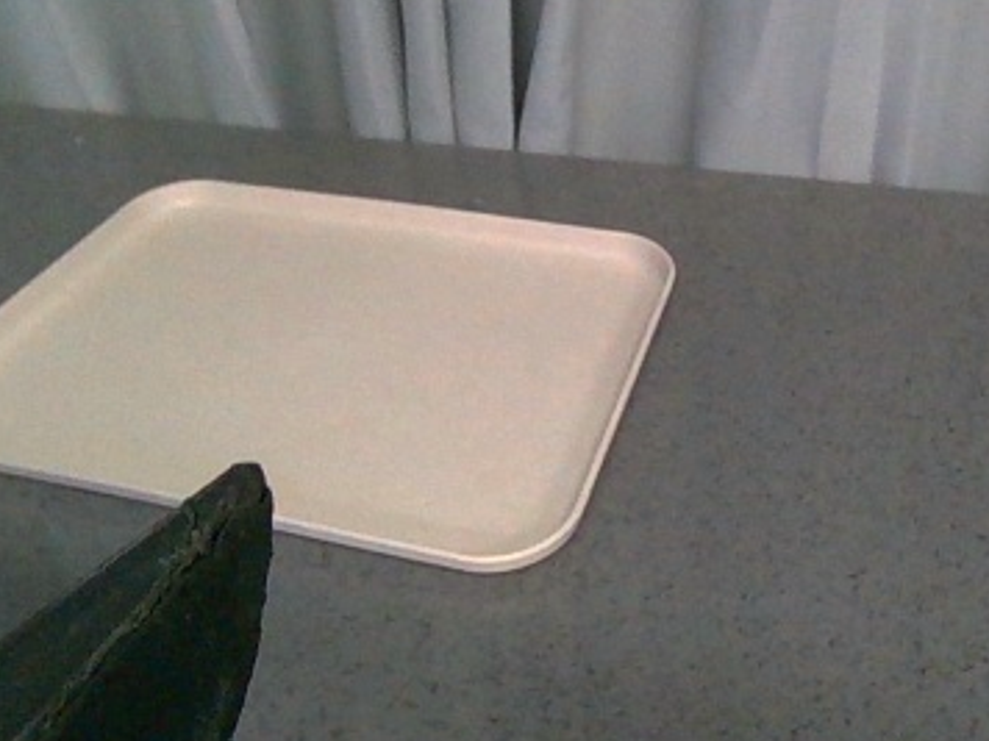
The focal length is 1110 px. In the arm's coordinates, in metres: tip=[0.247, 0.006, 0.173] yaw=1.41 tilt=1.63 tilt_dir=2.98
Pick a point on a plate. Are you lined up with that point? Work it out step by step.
Plate: at (306, 370)
Spot straight below the gripper: below the image
Gap right in the image: about -0.163 m
Gap up in the image: about 0.340 m
Image right, in the arm's axes = (cos(yaw), sin(yaw)) = (cos(1.41), sin(1.41)) = (0.160, 0.987)
Image up, in the arm's axes = (-sin(yaw), cos(yaw)) = (-0.987, 0.160)
Move = gap right * image right + gap up * image up = -0.163 * (0.160, 0.987) + 0.340 * (-0.987, 0.160) = (-0.362, -0.106) m
Target = tip + move = (0.247, 0.006) + (-0.362, -0.106) = (-0.115, -0.100) m
Length of the move = sqrt((-0.362)^2 + (-0.106)^2) = 0.377 m
Lined up (within 0.02 m)? 0.377 >= 0.02, so no
